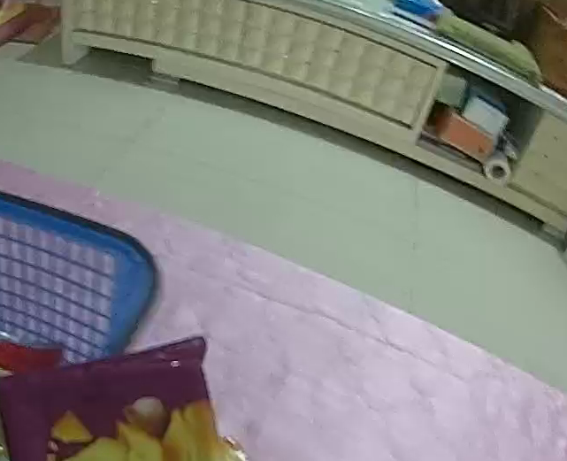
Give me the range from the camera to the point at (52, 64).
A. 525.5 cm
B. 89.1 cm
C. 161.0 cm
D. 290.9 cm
C. 161.0 cm
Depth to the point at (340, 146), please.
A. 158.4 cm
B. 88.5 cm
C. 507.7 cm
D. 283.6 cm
A. 158.4 cm
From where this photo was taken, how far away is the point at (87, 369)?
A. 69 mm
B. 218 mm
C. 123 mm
C. 123 mm
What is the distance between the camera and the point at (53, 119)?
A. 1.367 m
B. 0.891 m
A. 1.367 m
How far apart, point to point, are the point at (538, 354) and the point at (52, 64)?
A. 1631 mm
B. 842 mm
A. 1631 mm
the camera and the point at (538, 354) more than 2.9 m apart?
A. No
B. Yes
A. No
